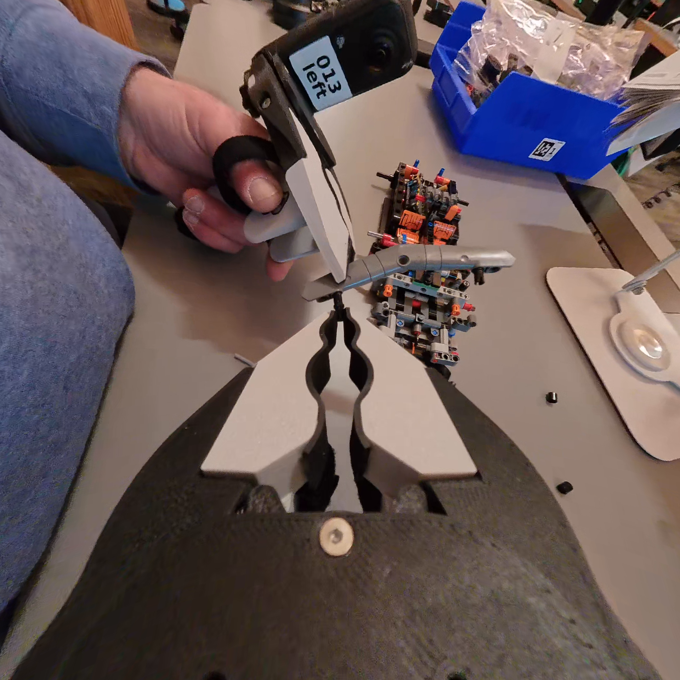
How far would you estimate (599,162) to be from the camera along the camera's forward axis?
0.463 m

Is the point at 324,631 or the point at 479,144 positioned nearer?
the point at 324,631

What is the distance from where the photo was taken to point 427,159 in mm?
403

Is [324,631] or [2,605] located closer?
[324,631]

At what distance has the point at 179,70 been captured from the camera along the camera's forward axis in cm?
35.4

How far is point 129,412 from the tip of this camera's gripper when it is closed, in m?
0.152

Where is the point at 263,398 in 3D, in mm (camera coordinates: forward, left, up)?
(82, 22, -17)

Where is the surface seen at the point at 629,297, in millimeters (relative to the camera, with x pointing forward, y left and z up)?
(361, -367, 54)

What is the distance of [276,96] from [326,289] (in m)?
0.100

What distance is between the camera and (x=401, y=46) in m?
0.178

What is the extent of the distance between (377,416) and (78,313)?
0.168m

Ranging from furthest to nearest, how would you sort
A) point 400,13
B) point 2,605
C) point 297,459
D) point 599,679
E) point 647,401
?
point 647,401 > point 400,13 > point 2,605 > point 297,459 > point 599,679

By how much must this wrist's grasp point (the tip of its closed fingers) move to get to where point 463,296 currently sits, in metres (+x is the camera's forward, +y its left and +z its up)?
(0.107, -0.112, 0.024)

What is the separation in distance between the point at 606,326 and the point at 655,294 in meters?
0.145

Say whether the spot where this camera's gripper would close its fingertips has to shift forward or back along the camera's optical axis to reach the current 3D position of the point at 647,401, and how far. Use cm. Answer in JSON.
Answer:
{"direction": "forward", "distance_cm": 14.2}

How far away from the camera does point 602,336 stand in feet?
1.055

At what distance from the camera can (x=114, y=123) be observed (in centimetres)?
18.4

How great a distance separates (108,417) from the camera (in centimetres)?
17.9

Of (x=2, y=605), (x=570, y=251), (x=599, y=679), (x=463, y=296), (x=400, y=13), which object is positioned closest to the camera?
(x=599, y=679)

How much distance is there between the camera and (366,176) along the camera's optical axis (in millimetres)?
353

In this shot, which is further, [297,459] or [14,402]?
[14,402]

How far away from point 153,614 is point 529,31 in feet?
2.180

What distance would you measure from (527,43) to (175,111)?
0.520 m

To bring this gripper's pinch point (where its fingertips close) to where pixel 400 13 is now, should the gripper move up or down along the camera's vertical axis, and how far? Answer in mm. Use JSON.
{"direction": "up", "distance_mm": 172}

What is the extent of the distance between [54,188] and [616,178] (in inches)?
31.41

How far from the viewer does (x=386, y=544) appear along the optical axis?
49mm

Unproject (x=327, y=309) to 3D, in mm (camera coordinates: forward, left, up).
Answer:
(255, 11, 28)
